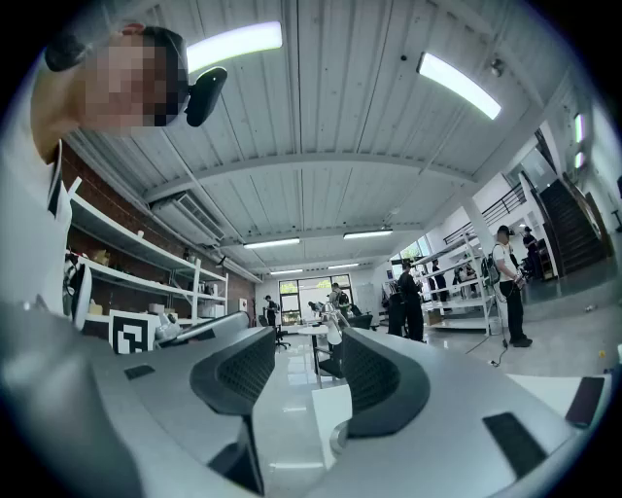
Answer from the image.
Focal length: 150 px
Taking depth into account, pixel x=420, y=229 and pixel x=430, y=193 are 135 centimeters apart.
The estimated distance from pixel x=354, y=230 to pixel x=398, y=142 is 210 centimeters.
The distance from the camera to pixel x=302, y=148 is 156 centimeters.
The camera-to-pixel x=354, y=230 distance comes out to 336 centimeters.
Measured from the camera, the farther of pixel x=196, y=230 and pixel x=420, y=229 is pixel x=420, y=229.
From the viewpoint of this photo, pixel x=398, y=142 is 146 centimeters away.
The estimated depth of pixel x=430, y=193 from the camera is 235 centimeters.
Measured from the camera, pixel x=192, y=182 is 151 centimeters away.
